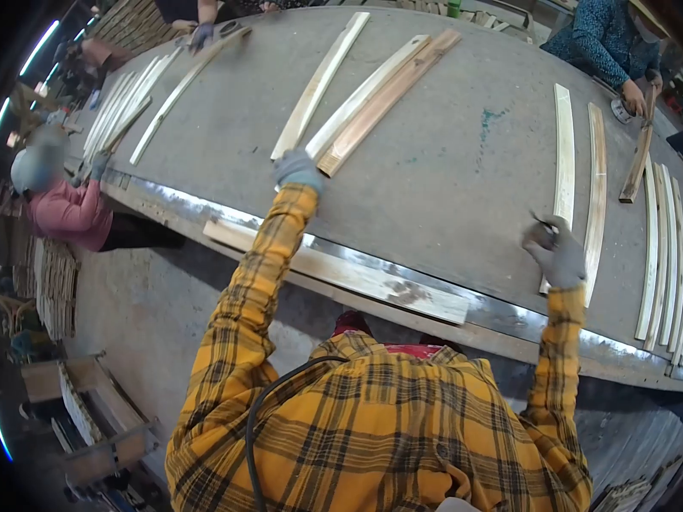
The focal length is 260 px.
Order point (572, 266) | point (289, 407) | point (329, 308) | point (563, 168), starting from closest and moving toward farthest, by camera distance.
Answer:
point (289, 407)
point (572, 266)
point (563, 168)
point (329, 308)

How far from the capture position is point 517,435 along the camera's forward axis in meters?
0.169

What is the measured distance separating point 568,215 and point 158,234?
2.181 m

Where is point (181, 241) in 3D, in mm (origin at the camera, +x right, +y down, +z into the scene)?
(-1113, -101, 1572)

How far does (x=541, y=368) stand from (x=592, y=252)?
31.2 centimetres

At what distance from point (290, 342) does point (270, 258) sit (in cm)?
112.3

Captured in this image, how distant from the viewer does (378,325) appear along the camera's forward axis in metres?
1.295

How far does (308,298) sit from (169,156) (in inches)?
36.87

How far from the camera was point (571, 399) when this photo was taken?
0.239 meters

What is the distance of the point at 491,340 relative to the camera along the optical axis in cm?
43.1

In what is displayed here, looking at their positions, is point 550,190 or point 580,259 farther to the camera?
point 550,190

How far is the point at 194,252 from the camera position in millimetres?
1530

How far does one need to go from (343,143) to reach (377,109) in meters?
0.117

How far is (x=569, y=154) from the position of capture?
0.410 metres

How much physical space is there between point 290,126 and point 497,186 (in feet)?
1.591

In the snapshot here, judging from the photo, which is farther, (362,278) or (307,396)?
(362,278)

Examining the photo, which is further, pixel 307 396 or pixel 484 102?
pixel 484 102

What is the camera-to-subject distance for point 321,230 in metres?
0.536

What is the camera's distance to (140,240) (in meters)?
1.656

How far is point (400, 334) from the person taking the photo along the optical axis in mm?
1260

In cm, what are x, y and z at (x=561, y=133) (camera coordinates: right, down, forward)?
(53.1, -30.5, 41.6)

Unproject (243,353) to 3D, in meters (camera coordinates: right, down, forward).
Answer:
(-0.112, 0.109, 0.268)

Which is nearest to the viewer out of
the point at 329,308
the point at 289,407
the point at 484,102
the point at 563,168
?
the point at 289,407
